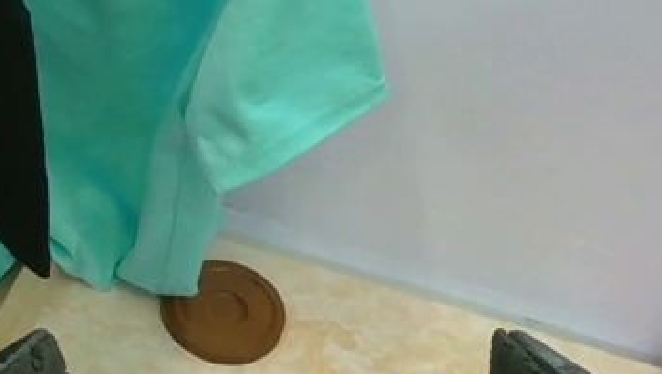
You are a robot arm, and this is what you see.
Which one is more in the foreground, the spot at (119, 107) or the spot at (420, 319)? spot at (119, 107)
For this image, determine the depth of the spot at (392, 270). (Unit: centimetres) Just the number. 82.3
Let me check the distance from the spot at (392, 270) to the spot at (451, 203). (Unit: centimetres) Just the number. 9.1
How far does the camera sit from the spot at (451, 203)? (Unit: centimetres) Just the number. 79.1
